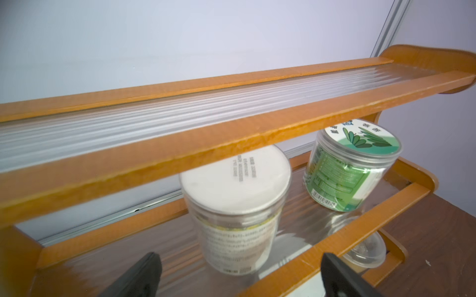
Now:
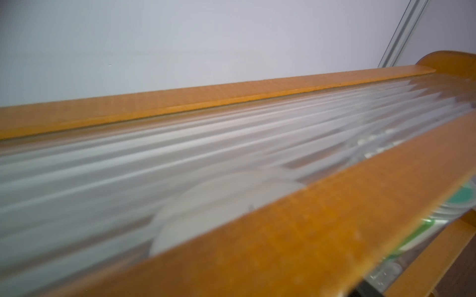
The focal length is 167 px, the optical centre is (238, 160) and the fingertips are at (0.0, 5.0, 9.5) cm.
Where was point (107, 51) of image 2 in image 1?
[130, 56]
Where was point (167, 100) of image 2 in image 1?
[181, 86]
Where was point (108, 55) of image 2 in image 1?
[130, 59]
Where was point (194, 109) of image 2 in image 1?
[198, 92]
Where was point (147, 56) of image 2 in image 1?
[160, 59]
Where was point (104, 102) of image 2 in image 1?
[146, 88]
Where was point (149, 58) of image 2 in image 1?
[161, 60]
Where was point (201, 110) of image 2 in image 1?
[202, 92]
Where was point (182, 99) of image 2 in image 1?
[190, 85]
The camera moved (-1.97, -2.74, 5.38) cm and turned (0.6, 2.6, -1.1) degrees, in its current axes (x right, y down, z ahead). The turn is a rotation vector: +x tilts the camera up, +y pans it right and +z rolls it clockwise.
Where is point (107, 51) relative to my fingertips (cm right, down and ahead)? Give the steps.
Same point in image 1: (130, 56)
Lens distortion: small
With the camera's turn undone = (130, 56) rotated by (-0.6, -2.6, 1.1) degrees = (122, 53)
Parallax in x = 122 − 107 = 15 px
Pixels from centre = 122 − 238 = -116 px
Depth = (focal length × move right − pixels from centre × move ahead) / parallax = (167 × (-1.97) − (-116) × 5.38) / 15 = (-328.99 − (-624.08)) / 15 = 295.09 / 15 = 19.7 cm
Right of the camera ≈ -15.4 cm
Down from the camera ≈ -12.1 cm
From the fingertips = (right, down, depth) − fingertips = (-15.4, -12.1, 19.7) − (0.0, 5.0, 9.5) = (-15.4, -17.1, 10.2) cm
Would closing now pinch that exact spot? no
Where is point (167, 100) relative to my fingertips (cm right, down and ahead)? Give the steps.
Same point in image 1: (181, 86)
Lens distortion: small, but non-square pixels can throw off triangulation
Depth ≈ 8.5 cm
Right of the camera ≈ -3.6 cm
Down from the camera ≈ -2.9 cm
From the fingertips = (right, down, depth) − fingertips = (-3.6, -2.9, 8.5) − (0.0, 5.0, 9.5) = (-3.6, -7.9, -1.0) cm
Would closing now pinch that exact spot? no
